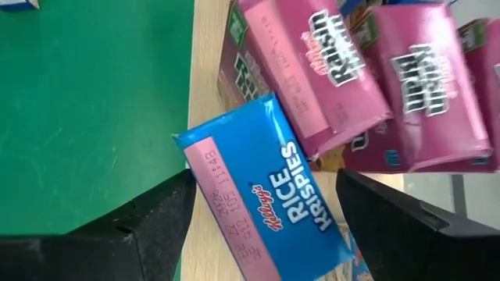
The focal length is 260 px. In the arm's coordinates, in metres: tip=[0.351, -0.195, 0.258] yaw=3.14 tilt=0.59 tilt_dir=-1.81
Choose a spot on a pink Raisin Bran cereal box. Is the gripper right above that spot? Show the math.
Pink Raisin Bran cereal box: at (480, 32)
Where the gripper would land: (273, 182)
Gap right in the image ≈ 0.096 m
Gap up in the image ≈ 0.069 m
Image right, in the arm's axes = (cos(yaw), sin(yaw)) = (cos(3.14), sin(3.14)) = (-1.000, 0.002)
Image up, in the arm's axes = (-sin(yaw), cos(yaw)) = (-0.002, -1.000)
Move = gap right · image right + gap up · image up = 0.096 · (-1.000, 0.002) + 0.069 · (-0.002, -1.000) = (-0.096, -0.069) m
Target = tip + move = (0.351, -0.195) + (-0.096, -0.069) = (0.255, -0.264) m
Length of the move = √((-0.096)² + (-0.069)²) = 0.118 m
Lined up (within 0.02 m)? 0.118 ≥ 0.02, so no
